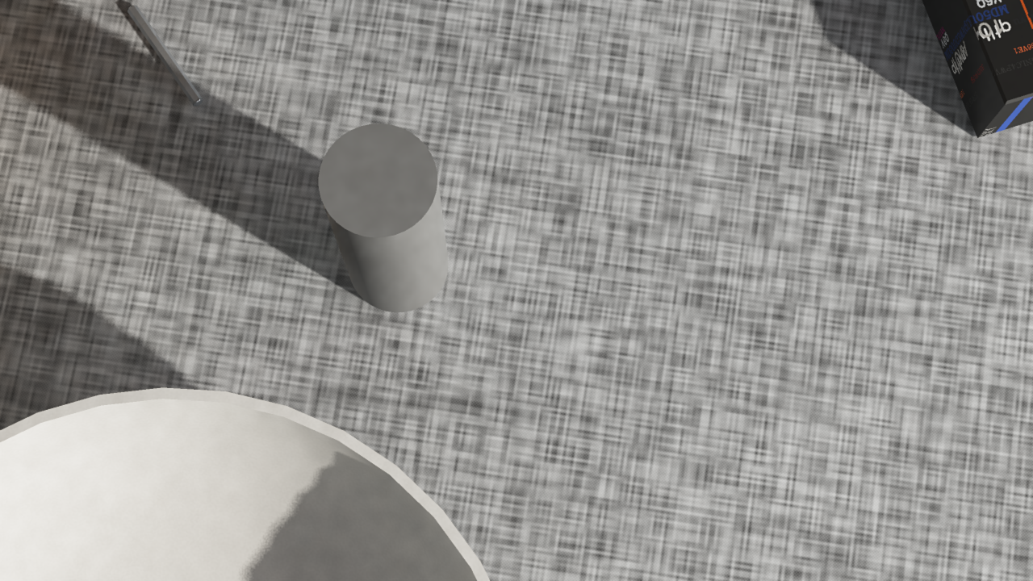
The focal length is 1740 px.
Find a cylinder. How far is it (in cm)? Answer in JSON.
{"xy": [386, 215], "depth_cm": 44.4}
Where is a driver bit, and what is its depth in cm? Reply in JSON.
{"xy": [165, 55], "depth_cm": 54.2}
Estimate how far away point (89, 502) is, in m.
0.492
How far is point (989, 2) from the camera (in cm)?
51.6
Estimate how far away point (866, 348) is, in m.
0.524
